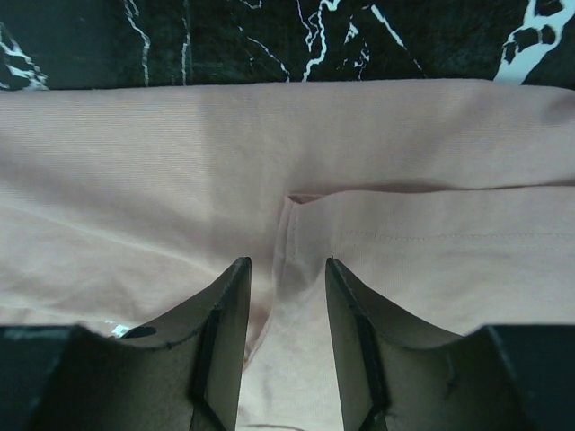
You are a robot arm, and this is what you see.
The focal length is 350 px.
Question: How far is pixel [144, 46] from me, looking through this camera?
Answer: The depth is 13.8 centimeters.

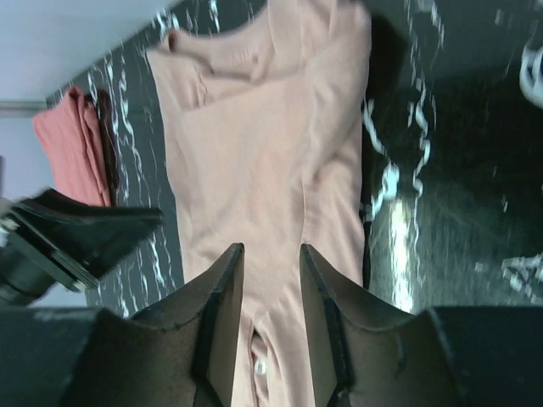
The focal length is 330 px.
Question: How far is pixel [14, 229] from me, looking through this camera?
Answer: The depth is 27.4 centimeters.

